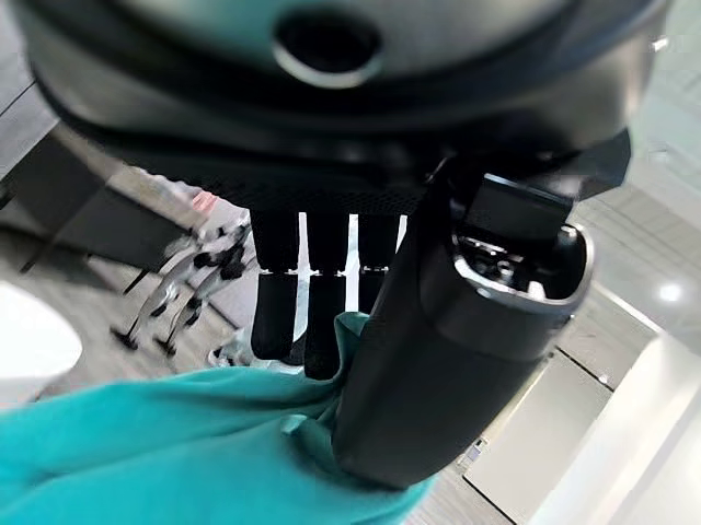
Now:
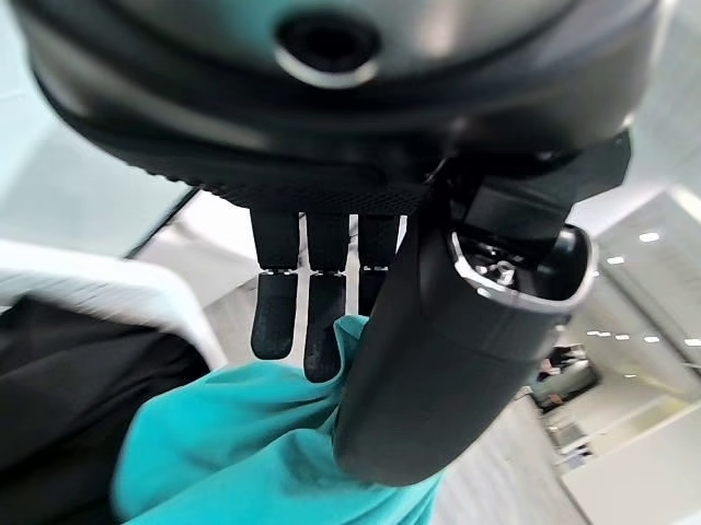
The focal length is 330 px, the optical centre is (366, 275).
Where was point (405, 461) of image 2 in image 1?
on the gripper
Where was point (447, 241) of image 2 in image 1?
on the gripper
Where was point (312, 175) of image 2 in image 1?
on the gripper
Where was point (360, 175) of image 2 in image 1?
on the gripper
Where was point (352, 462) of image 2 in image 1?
on the gripper
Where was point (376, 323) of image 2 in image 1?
on the gripper
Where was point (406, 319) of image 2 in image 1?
on the gripper
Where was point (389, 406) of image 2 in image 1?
on the gripper
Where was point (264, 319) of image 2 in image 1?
moved
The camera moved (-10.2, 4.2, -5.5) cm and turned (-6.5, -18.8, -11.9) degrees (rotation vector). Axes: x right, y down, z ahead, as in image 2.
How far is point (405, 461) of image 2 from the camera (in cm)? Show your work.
In image 1: it moves with the camera, so can't triangulate
Estimated depth ≈ 8.9 cm
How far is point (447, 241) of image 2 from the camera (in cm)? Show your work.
In image 1: it moves with the camera, so can't triangulate
Estimated depth ≈ 6.4 cm
